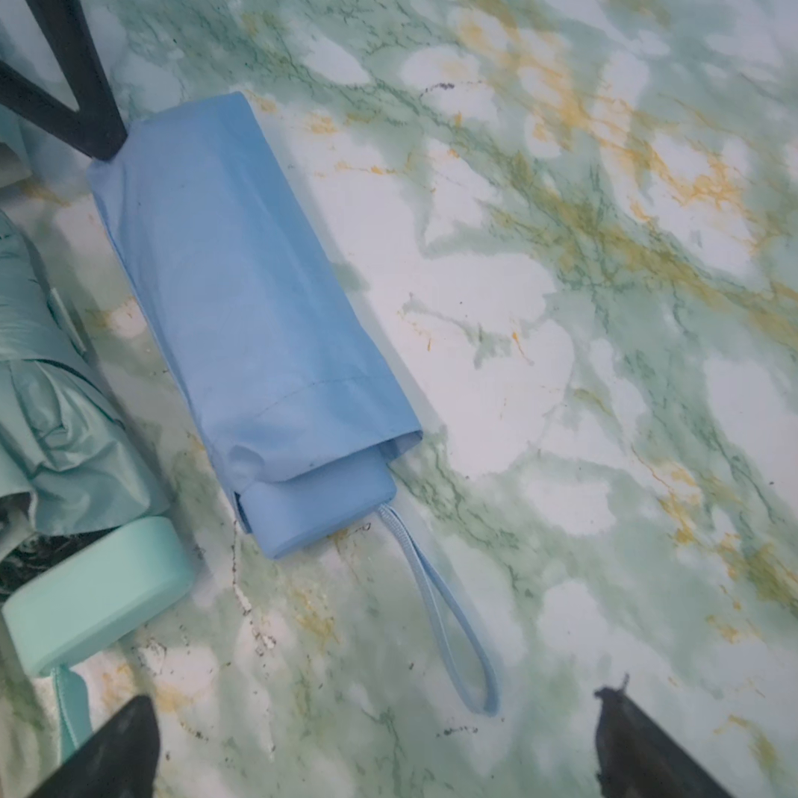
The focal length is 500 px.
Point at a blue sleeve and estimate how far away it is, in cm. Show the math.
Pixel: (241, 296)
Edges: (153, 118), (326, 464)
Apparent span = √((326 − 153)² + (464 − 118)²) = 387 px
True span ≈ 14.7 cm
Depth = focal length × true span ÷ apparent span = 500 × 14.7 ÷ 387 = 19.0 cm
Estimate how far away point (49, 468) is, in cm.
14.8
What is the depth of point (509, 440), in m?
0.21
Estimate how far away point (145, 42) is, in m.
0.26
